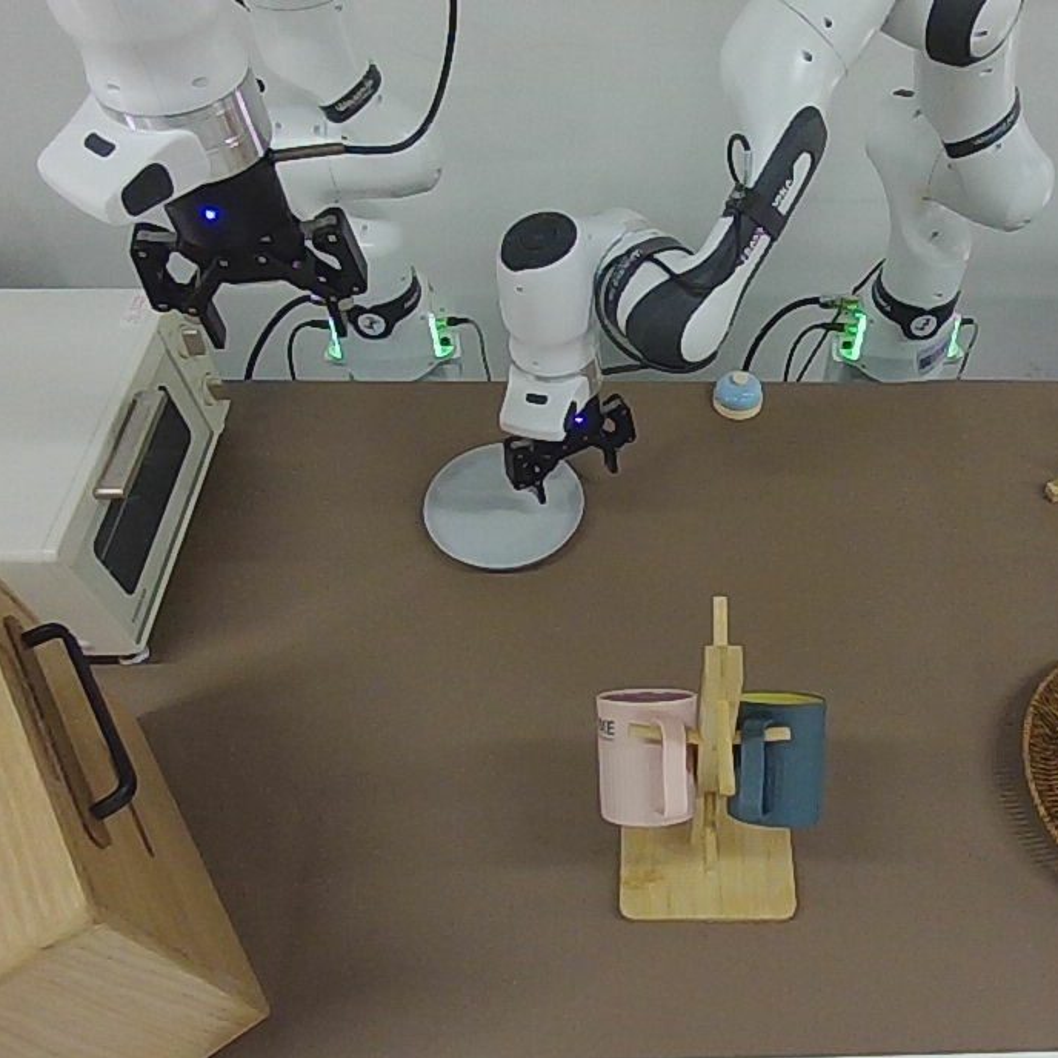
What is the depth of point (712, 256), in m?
0.826
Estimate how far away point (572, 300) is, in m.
0.840
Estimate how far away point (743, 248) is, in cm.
82.8
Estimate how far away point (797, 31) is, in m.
0.800
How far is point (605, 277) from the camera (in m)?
0.866
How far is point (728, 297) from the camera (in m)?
0.849
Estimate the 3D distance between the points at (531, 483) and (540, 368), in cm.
18.8
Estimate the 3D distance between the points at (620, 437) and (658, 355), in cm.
23.2
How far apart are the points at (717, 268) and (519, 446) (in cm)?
30.4
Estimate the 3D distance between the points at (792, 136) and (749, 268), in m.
0.114
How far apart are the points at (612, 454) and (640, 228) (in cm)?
28.8
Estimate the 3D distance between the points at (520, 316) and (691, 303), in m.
0.155
